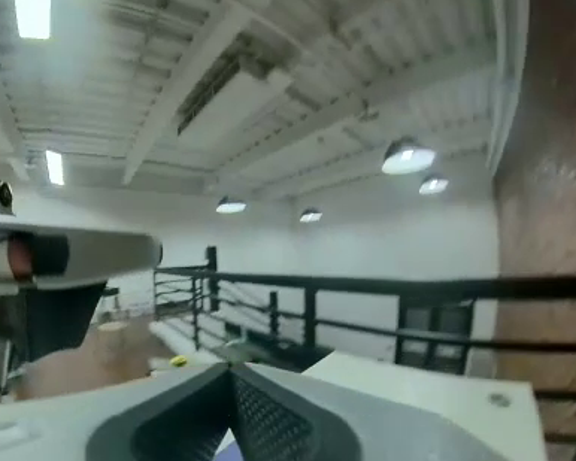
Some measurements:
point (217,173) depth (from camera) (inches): 185.1
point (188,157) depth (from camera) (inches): 157.3
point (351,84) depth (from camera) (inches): 103.2
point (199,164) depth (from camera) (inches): 174.1
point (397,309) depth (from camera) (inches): 223.6
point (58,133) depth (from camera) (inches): 81.8
